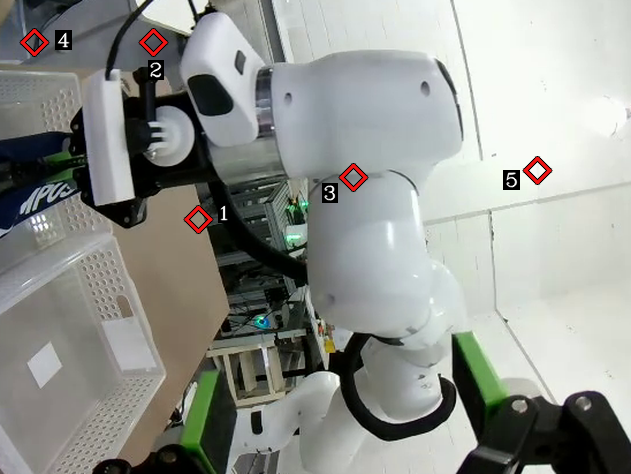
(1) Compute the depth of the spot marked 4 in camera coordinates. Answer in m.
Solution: 1.18
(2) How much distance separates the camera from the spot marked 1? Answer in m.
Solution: 0.87
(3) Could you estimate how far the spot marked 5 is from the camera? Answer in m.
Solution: 3.33
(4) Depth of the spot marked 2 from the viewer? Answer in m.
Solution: 2.33
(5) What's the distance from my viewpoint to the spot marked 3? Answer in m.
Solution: 0.30
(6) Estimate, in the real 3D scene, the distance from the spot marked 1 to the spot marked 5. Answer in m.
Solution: 3.36
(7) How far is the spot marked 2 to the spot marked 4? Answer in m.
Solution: 1.26
